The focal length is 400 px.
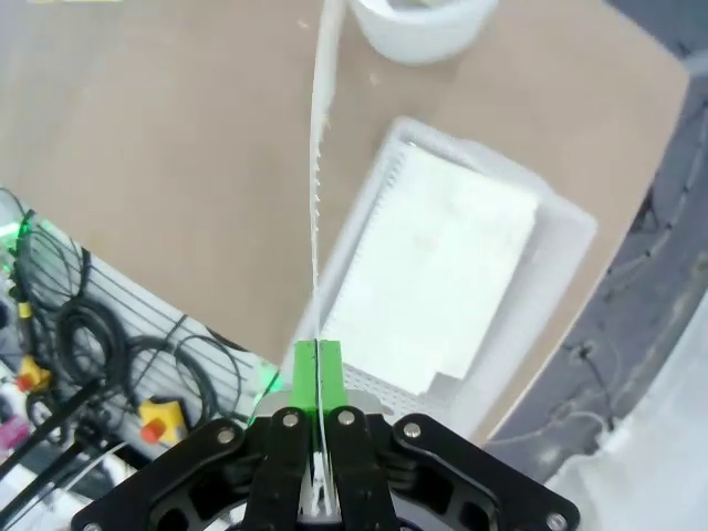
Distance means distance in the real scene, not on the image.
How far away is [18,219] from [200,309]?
58.7cm

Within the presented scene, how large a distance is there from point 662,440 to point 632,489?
0.677ft

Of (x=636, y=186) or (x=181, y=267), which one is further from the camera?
(x=181, y=267)

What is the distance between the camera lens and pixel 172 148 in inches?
17.28

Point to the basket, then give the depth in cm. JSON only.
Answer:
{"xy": [564, 237], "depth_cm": 36.6}

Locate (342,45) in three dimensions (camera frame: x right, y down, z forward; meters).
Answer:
(-0.014, -0.249, 0.388)

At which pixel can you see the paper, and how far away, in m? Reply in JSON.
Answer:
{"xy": [437, 260], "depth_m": 0.421}

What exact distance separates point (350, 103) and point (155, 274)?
32.5 centimetres

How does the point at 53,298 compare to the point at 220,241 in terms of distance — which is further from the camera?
the point at 53,298

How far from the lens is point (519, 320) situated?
15.37 inches

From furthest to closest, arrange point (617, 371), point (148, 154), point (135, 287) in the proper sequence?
point (617, 371) → point (135, 287) → point (148, 154)

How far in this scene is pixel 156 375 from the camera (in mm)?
691

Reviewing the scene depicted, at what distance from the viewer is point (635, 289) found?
1254 mm

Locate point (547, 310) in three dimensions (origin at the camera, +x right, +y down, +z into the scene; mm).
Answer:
(180, 34, 348)

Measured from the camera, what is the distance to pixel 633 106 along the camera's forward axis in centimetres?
35.6

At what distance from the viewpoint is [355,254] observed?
1.420 feet

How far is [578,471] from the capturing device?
4.314 ft

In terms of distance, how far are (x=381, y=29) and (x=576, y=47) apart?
0.773ft

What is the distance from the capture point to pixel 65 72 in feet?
1.416
